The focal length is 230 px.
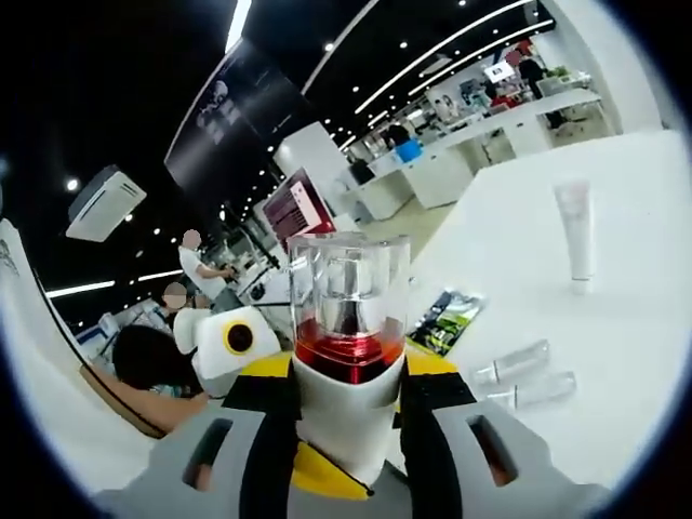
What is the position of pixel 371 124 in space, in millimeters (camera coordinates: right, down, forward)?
(589, -3277, 5050)

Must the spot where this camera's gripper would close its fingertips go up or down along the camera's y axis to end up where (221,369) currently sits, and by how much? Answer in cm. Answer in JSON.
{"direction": "down", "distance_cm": 3.2}

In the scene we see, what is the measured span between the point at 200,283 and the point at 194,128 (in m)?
1.869

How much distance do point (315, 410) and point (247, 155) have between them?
2.265 feet

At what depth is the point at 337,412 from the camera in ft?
0.258

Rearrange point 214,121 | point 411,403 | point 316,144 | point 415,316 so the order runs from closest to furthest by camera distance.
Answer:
point 411,403 → point 415,316 → point 214,121 → point 316,144

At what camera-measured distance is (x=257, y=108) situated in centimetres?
49.8

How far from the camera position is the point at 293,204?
2.382 ft

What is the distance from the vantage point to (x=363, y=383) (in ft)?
0.248

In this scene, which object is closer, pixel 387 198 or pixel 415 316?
pixel 415 316

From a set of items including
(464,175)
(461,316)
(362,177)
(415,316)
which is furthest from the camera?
(362,177)

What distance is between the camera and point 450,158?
2.463m

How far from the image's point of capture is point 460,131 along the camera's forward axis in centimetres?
291.4

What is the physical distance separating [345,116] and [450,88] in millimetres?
2722

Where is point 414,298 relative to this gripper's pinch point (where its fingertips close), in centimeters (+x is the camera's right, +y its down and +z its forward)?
(15.0, 4.9, 40.5)

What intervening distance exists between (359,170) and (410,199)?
1095 millimetres

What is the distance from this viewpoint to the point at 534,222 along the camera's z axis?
0.438 m

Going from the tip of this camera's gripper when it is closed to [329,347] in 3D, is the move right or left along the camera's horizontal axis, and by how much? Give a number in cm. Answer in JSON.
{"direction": "left", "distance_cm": 1.8}

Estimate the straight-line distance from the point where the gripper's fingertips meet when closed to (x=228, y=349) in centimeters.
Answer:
10.9

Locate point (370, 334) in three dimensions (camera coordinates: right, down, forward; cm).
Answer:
(0.8, 2.8, 7.7)

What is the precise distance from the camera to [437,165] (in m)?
2.631

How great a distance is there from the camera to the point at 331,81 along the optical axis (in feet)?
11.231

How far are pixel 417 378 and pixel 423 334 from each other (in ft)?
1.233

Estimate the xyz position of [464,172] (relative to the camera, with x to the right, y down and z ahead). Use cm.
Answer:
(147.9, -106.0, 250.6)

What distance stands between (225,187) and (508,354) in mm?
870

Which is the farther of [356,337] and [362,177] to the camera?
[362,177]

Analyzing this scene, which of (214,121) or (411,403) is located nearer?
(411,403)
